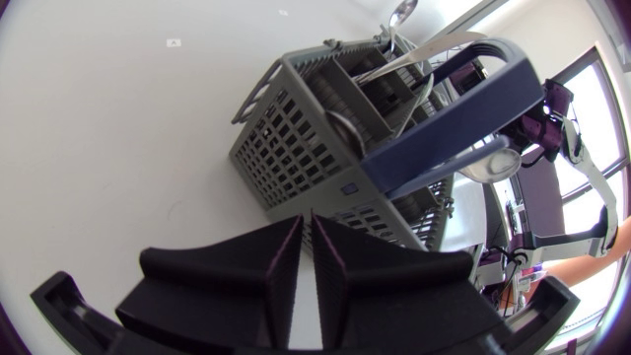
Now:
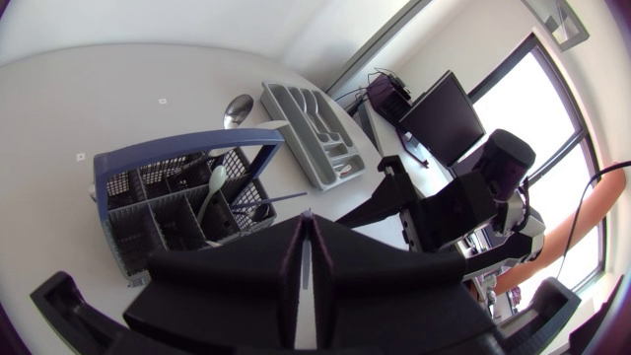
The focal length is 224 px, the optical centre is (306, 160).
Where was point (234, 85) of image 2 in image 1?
[348, 22]
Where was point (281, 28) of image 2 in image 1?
out of view
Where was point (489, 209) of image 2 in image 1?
moved
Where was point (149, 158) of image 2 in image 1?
moved
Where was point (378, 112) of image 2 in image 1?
[456, 89]
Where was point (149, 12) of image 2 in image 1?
out of view
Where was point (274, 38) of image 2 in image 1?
out of view
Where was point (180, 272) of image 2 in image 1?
on the gripper
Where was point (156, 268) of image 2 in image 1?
on the gripper
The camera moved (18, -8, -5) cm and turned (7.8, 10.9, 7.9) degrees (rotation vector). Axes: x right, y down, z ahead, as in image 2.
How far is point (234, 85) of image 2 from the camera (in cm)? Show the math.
In image 1: (348, 22)
Lens distortion: too large to triangulate
Estimated depth ~ 61.9 cm
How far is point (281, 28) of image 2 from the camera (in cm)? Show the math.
In image 1: out of view, so can't triangulate
Estimated depth ~ 79.7 cm
